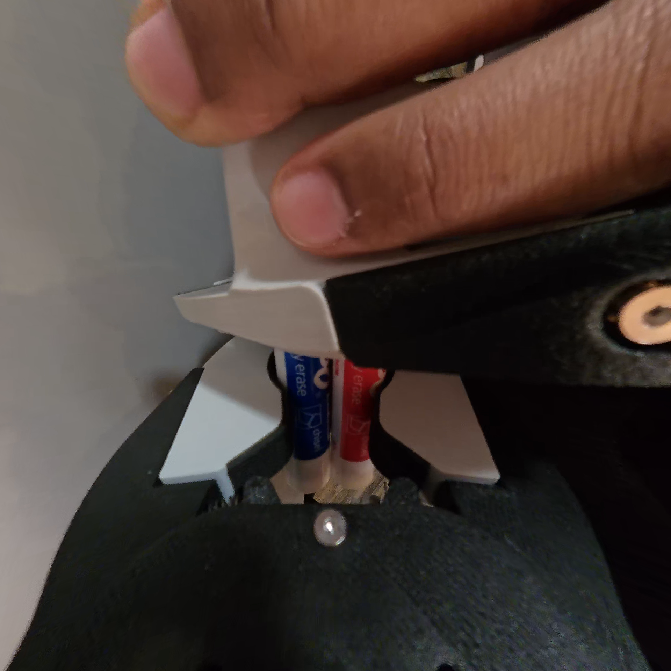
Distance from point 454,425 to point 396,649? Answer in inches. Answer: Somewhere around 1.8 in.
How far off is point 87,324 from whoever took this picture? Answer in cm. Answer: It's 9.8 cm away.
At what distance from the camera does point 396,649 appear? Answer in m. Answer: Looks like 0.038 m.
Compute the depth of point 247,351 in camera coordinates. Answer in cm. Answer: It's 10.0 cm away.
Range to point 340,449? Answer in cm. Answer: It's roughly 9.7 cm from the lens.
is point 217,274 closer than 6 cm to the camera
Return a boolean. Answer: false
